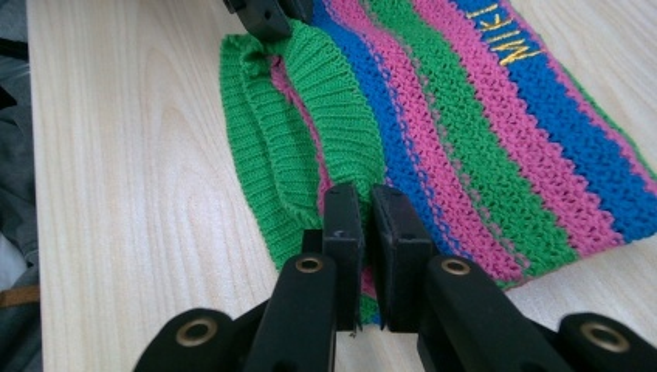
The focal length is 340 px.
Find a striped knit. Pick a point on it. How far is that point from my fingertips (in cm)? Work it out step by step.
Where the fingertips would meet: at (354, 205), depth ≈ 11.2 cm
Striped knit: at (414, 95), depth ≈ 11.0 cm
Forward = object depth − fingertip depth = 11.0 − 11.2 = -0.2 cm
Right of the fingertips ≈ 1.9 cm
Down from the fingertips ≈ -3.6 cm
Total distance = √(forward² + right² + down²) = √((-0.2)² + 1.9² + (-3.6)²) = 4.1 cm
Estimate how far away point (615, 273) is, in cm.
12.0
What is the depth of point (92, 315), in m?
0.133
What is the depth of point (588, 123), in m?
0.095
